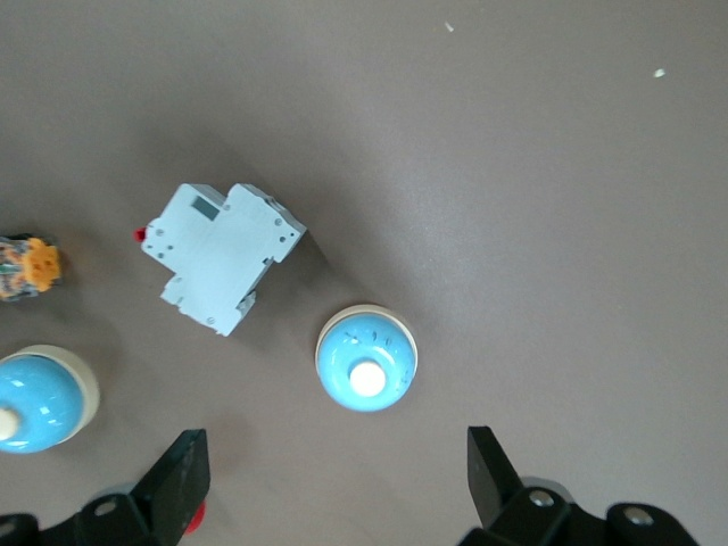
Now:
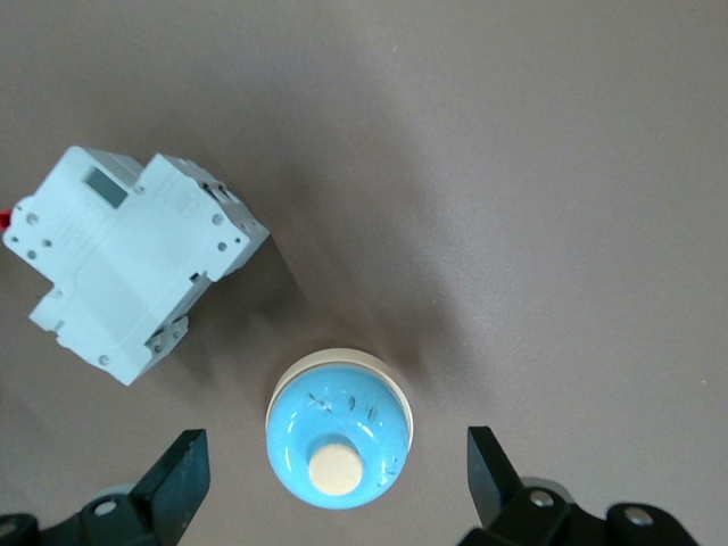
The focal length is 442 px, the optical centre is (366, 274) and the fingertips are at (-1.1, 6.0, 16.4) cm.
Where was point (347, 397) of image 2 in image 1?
[371, 332]
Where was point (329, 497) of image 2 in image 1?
[364, 398]
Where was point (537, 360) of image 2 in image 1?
[501, 301]
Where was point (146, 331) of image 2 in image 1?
[236, 299]
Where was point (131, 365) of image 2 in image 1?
[228, 322]
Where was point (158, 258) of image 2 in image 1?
[241, 251]
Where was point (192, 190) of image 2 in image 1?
[261, 204]
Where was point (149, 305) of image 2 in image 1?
[237, 282]
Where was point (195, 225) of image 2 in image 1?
[263, 227]
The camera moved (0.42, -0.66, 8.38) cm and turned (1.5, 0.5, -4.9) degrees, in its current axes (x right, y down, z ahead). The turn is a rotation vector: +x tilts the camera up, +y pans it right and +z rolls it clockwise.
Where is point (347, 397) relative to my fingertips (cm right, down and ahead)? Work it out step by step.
Match in image 1: (371, 332)
Lens distortion: small
Without the rotation = (371, 332) rotated by (-1.5, -0.5, 4.9) degrees = (362, 344)
Disparity in y = 344 − 397 = -53 px
Pixels from centre = 344 − 274 = 70 px
Depth = (focal length × move down − pixels from centre × move ahead) ÷ disparity = (442 × (-0.66) − 70 × 8.38) ÷ (-53) = (-291.72 − 586.6) ÷ (-53) = -878.32 ÷ (-53) = 16.6 cm
Right of the camera = (x − centre x) × depth ÷ focal length = (347 − 366) × 16.6 ÷ 442 = -0.7 cm
Down from the camera = (y − centre y) × depth ÷ focal length = (397 − 274) × 16.6 ÷ 442 = 4.6 cm
Offset = (right, down, depth) − fingertips = (-0.7, 4.6, 16.6) − (-1.1, 6.0, 16.4) = (0.4, -1.4, 0.2) cm
Would the fingertips close on that exact spot? maybe
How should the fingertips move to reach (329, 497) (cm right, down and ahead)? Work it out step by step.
Match in image 1: (364, 398)
Lens distortion: small
Without the rotation = (364, 398) rotated by (-1.5, -0.5, 4.9) degrees = (349, 410)
Disparity in y = 410 − 497 = -87 px
Pixels from centre = 410 − 274 = 136 px
Depth = (focal length × move down − pixels from centre × move ahead) ÷ disparity = (442 × (-0.66) − 136 × 8.38) ÷ (-87) = (-291.72 − 1139.68) ÷ (-87) = -1431.4 ÷ (-87) = 16.5 cm
Right of the camera = (x − centre x) × depth ÷ focal length = (329 − 366) × 16.5 ÷ 442 = -1.4 cm
Down from the camera = (y − centre y) × depth ÷ focal length = (497 − 274) × 16.5 ÷ 442 = 8.3 cm
Offset = (right, down, depth) − fingertips = (-1.4, 8.3, 16.5) − (-1.1, 6.0, 16.4) = (-0.3, 2.3, 0.1) cm
Would the fingertips close on that exact spot? no
